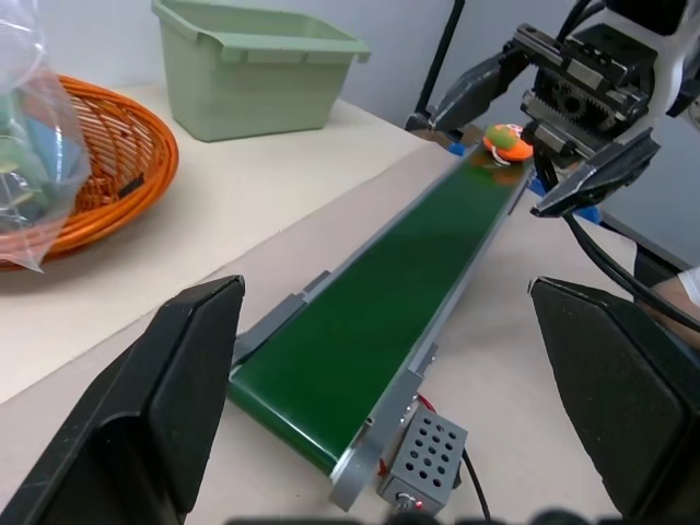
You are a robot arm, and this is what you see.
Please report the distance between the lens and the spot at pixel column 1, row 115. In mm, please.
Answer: Roughly 291mm from the viewpoint.
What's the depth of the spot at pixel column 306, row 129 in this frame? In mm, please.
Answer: Close to 689mm.
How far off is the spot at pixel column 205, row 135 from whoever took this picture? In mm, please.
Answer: Roughly 562mm from the viewpoint.
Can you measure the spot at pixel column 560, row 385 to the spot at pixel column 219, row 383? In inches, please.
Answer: They're about 2.8in apart.
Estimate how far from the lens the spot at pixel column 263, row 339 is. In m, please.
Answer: Maybe 0.248m.
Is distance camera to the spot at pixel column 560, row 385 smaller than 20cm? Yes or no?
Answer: yes
